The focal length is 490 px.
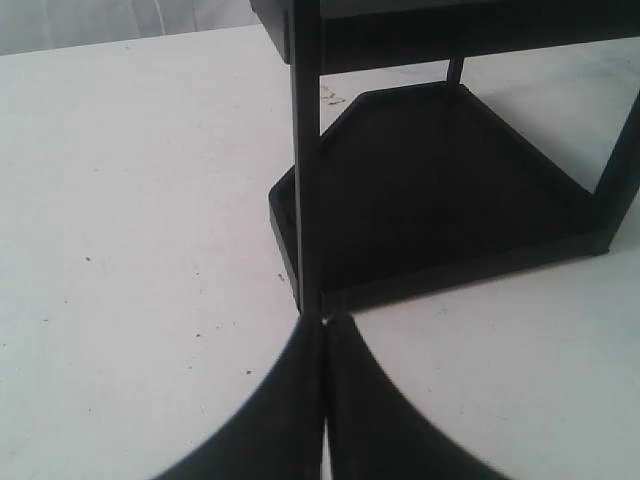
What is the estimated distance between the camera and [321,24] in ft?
0.572

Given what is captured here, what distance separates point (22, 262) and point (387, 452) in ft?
1.053

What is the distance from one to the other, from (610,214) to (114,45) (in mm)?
617

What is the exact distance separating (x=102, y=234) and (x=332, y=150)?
0.585 feet

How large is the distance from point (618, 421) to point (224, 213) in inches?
10.37

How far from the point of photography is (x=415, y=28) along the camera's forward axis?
0.606 ft

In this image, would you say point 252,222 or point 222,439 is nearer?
point 222,439

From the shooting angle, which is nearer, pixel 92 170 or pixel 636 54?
pixel 92 170

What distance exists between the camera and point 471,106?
42.9cm

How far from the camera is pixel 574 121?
1.556 ft

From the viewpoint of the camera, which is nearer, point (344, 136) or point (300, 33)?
point (300, 33)

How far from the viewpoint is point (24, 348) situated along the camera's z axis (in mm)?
264

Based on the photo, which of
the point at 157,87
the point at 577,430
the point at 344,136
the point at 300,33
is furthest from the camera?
the point at 157,87

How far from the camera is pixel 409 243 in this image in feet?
0.988

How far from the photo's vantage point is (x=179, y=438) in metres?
0.224

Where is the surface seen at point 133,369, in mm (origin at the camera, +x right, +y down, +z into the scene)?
(-94, 78, 253)

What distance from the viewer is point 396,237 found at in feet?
1.002

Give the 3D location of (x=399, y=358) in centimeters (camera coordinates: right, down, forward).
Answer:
(4.2, 7.4, 25.8)

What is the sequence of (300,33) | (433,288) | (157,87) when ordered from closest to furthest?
(300,33)
(433,288)
(157,87)

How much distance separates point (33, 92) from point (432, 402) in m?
0.519

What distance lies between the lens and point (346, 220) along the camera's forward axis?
1.048ft

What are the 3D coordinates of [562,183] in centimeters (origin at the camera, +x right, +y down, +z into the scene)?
(16.4, -2.3, 33.4)

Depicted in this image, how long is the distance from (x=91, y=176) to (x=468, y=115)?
0.318 metres
